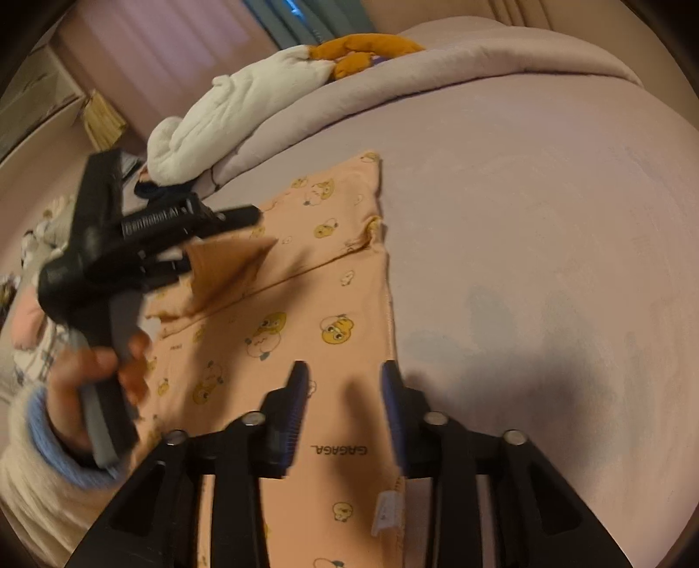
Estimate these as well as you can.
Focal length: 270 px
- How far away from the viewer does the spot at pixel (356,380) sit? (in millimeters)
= 141
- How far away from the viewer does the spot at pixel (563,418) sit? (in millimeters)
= 81
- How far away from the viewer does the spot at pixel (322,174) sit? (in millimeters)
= 300
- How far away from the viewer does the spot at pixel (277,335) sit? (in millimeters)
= 191
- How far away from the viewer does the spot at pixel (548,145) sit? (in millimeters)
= 167
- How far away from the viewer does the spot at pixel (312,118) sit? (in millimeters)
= 417
